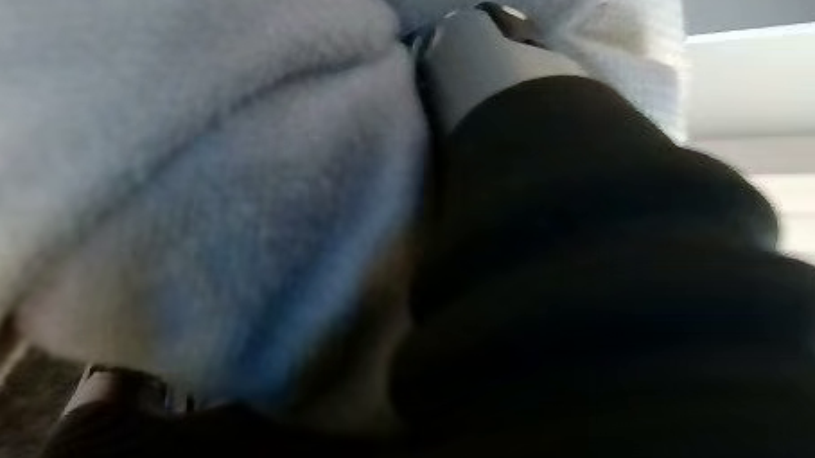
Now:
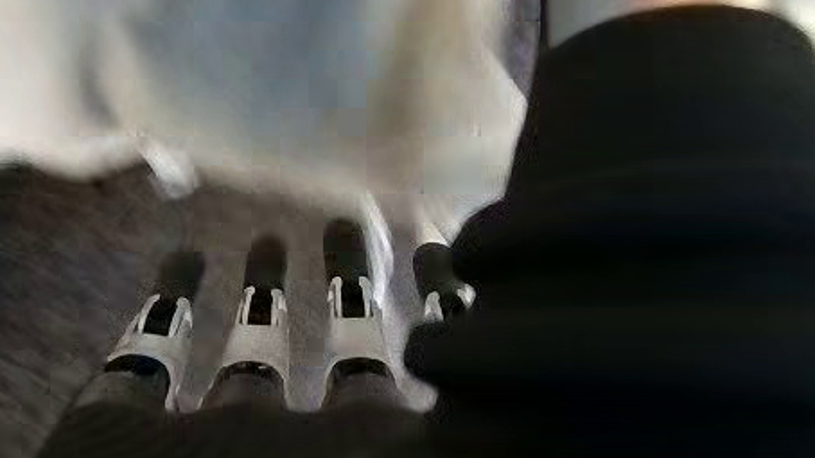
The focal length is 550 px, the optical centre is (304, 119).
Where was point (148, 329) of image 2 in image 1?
on the gripper
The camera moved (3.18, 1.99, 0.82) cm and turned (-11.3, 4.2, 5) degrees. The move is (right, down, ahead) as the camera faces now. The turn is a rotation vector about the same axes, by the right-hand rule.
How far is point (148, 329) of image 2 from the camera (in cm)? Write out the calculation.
Match in image 1: it moves with the camera, so can't triangulate
Estimated depth ~ 11.2 cm
